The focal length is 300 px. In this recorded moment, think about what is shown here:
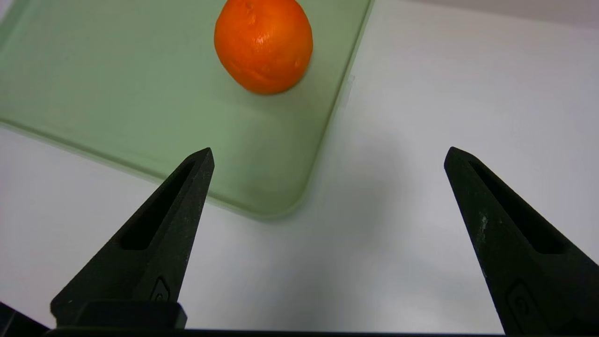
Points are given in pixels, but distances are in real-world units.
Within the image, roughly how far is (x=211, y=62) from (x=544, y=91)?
0.279 meters

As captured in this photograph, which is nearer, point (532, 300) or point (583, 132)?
point (532, 300)

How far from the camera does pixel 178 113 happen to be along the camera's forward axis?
0.906 ft

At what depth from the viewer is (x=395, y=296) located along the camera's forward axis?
0.705 ft

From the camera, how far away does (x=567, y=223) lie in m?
0.209

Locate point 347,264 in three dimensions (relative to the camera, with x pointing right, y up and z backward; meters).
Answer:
(0.034, -0.070, -0.225)

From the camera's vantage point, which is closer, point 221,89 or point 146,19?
point 221,89

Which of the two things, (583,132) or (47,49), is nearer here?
(583,132)

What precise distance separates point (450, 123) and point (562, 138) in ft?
0.256

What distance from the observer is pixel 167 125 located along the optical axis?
275mm

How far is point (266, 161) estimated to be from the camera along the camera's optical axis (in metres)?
0.252

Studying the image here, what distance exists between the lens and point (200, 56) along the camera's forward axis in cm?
28.7

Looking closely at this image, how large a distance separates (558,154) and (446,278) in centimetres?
12.3

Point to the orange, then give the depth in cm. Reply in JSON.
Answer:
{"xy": [263, 44], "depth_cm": 20.1}

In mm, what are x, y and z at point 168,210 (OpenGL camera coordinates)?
(-39, -12, -88)

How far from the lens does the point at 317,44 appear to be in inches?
10.64

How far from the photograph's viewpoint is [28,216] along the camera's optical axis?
27.8 centimetres

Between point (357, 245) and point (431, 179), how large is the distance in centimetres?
7.5
